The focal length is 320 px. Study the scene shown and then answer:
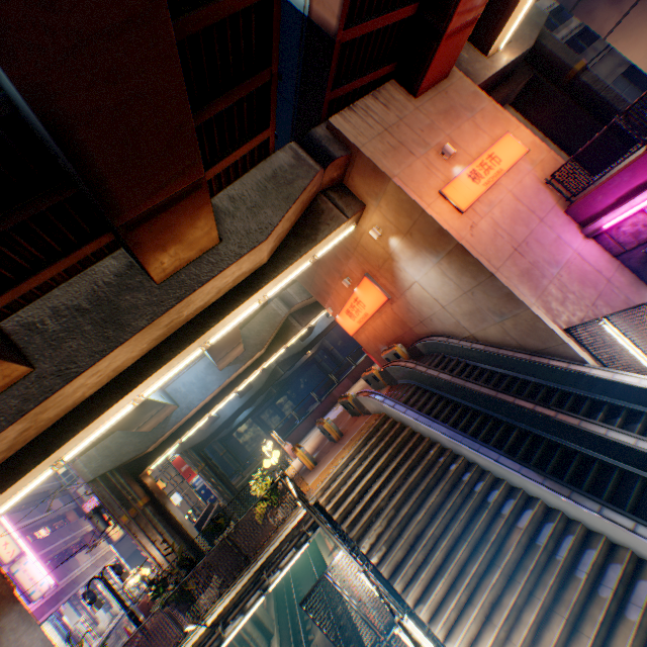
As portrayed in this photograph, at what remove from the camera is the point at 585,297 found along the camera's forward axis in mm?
10625

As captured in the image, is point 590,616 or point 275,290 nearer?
point 590,616

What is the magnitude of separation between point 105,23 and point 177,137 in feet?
6.29

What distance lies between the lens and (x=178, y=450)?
3928 centimetres

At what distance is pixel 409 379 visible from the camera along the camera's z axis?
13828mm

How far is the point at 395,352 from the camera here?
17.2m

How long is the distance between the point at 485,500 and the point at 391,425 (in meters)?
4.10

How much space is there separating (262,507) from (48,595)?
28778mm

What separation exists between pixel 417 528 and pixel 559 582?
3.24m

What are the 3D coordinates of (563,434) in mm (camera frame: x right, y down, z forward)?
(6662, 3072, 8977)

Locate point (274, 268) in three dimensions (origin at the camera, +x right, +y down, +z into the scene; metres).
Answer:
(-1.65, -1.86, 10.91)

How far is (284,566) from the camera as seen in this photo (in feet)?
41.8

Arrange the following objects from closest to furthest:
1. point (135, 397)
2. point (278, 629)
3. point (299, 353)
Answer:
point (135, 397)
point (278, 629)
point (299, 353)

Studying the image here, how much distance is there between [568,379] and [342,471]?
810 cm

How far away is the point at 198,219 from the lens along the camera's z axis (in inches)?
312

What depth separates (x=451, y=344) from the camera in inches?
528

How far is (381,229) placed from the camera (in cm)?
1264

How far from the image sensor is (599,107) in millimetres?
16156

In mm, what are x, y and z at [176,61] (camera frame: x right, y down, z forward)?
(-2154, -3842, 4738)

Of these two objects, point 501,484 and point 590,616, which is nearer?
point 590,616

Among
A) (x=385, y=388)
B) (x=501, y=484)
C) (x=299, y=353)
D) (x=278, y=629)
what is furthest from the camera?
(x=299, y=353)

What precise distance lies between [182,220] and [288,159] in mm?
4825

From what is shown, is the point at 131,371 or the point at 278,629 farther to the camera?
the point at 278,629
